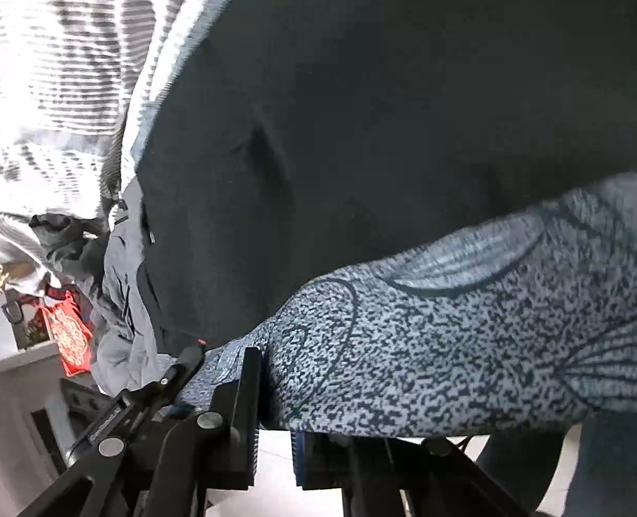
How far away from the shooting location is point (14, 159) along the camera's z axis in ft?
1.369

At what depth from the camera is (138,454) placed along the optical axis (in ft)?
0.201

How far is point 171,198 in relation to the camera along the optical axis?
32.9 cm

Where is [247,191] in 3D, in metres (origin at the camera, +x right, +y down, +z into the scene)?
(-0.050, -0.049, 0.225)

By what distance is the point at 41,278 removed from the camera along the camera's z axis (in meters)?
1.014

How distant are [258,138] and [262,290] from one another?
0.110m

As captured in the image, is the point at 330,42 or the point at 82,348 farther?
the point at 82,348

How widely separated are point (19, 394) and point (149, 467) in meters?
4.238

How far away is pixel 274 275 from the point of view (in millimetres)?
224

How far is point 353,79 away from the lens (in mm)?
148

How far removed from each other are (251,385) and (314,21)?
0.195 meters

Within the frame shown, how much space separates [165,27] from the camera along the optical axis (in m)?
0.303

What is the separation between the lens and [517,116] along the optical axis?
9.7 cm

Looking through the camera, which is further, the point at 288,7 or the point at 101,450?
the point at 288,7

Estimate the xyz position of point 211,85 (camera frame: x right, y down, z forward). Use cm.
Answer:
(-9.0, -15.6, 24.5)

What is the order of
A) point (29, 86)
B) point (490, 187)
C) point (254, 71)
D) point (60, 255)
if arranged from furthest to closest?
point (60, 255)
point (29, 86)
point (254, 71)
point (490, 187)

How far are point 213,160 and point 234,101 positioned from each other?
0.055m

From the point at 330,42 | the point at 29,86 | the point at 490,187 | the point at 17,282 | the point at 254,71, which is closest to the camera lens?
the point at 490,187

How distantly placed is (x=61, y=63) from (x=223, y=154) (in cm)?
36.2

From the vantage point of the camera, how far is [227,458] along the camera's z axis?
0.066 m

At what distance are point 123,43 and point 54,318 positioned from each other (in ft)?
4.936

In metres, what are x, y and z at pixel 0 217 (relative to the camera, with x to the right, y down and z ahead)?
(-0.871, -0.137, 0.560)

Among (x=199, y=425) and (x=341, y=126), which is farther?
(x=341, y=126)
